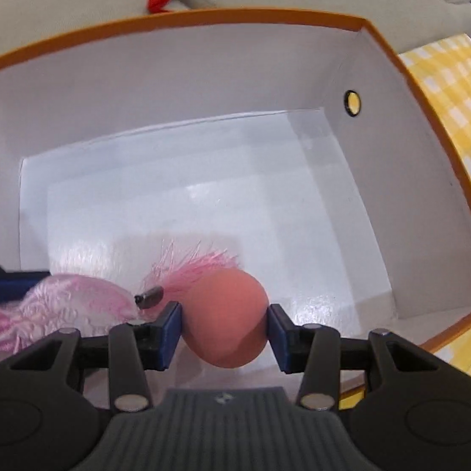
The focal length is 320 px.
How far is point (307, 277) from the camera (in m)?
0.231
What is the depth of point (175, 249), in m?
0.230
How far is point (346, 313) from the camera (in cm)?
22.5
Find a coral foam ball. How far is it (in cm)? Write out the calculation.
Pixel: (224, 305)
Opposite edges: (224, 269), (224, 367)
Size in pixels = 367 - 269 = 98 px
Actual size ≈ 4.4 cm
Distance from the camera = focal length × actual size / size in pixels = 320 × 4.4 / 98 = 14.4 cm
